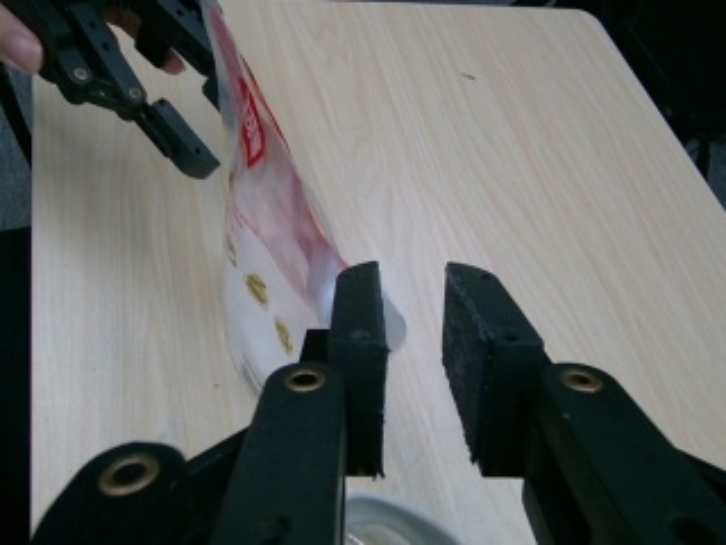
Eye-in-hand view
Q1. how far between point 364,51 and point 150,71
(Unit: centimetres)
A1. approx 19.4 centimetres

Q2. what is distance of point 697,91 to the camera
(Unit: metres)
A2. The depth is 1.348 metres.

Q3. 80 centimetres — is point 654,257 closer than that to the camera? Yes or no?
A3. Yes.

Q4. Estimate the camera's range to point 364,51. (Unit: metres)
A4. Roughly 0.473 metres.

